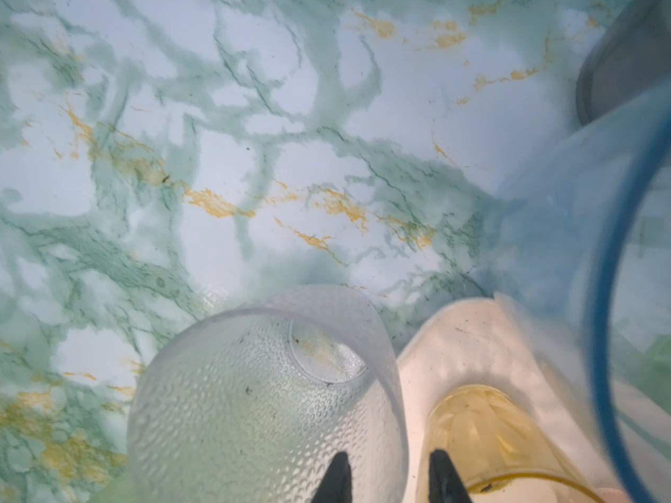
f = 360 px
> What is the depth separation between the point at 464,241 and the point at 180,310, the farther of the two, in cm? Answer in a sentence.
The depth gap between the point at 464,241 and the farther point at 180,310 is 3.3 cm.
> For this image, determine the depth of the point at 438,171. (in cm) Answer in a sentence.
From where the picture was taken, the point at 438,171 is about 17.5 cm away.
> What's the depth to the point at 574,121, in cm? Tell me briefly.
The point at 574,121 is at a depth of 16.0 cm.
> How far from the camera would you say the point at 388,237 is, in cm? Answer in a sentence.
The estimated depth of the point at 388,237 from the camera is 18.3 cm.
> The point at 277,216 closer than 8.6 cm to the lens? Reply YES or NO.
NO
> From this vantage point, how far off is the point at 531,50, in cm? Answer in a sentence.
The range from the camera to the point at 531,50 is 16.1 cm.
